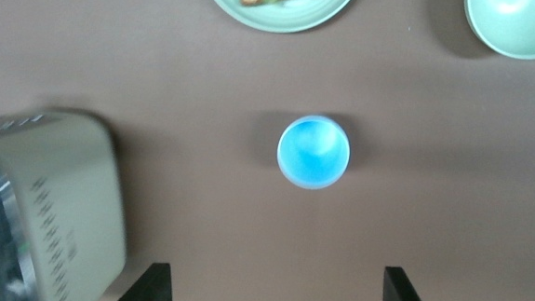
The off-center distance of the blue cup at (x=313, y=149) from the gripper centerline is 0.026 m to the right.
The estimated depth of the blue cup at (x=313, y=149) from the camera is 0.465 m.
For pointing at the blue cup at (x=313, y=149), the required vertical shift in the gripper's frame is up.
